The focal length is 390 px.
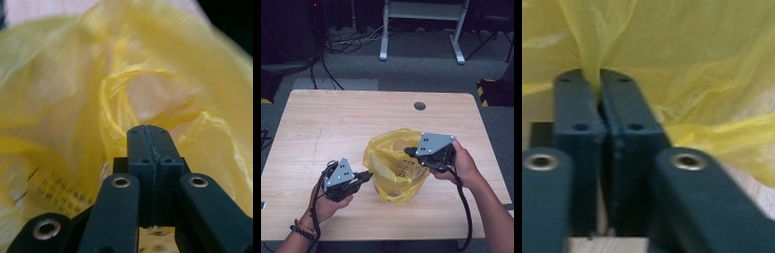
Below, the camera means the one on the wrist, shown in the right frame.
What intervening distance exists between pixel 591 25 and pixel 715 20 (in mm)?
39

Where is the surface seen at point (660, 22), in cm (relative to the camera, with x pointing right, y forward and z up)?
(0.3, 11.0, 3.0)

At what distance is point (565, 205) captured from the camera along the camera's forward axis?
6.3 centimetres

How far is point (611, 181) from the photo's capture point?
0.085m

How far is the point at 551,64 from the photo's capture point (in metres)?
0.114

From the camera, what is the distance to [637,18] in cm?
10.7

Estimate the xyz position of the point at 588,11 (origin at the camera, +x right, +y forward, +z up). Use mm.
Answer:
(-15, 98, 30)

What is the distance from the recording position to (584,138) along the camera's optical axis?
3.19 inches

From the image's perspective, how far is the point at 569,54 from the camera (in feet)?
0.370

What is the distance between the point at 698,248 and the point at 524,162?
3.4 centimetres

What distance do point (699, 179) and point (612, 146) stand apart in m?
0.020

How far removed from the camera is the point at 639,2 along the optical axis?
103mm

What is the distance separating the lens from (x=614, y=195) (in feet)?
0.283

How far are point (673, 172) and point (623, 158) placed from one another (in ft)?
0.042

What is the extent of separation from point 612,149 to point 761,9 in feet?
0.231

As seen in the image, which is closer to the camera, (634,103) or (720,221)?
(720,221)

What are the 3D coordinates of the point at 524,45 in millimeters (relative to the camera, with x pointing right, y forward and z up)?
(-35, 105, 23)

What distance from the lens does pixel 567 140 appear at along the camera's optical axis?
80mm

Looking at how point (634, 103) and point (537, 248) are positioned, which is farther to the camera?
point (634, 103)

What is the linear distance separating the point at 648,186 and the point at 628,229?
0.042ft

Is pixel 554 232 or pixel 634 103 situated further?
pixel 634 103
